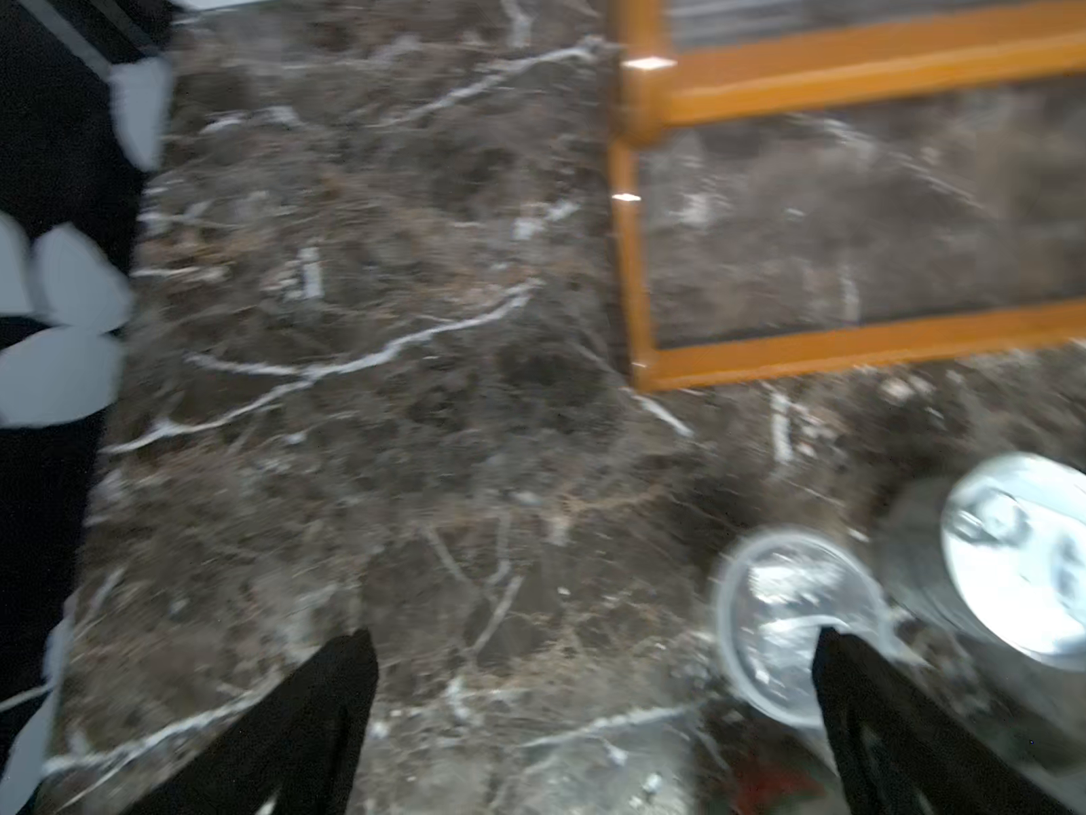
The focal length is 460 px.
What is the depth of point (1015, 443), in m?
0.254
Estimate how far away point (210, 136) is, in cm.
35.2
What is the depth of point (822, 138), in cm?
31.2
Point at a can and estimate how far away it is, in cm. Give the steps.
Position in the image: (1011, 550)
Endpoints: (989, 641), (1052, 461)
Span in pixels = √((1052 - 989)² + (641 - 461)²) = 191 px
Physical span ≈ 7.5 cm
Distance = focal length · physical span / span in pixels = 460 · 7.5 / 191 = 18.1 cm
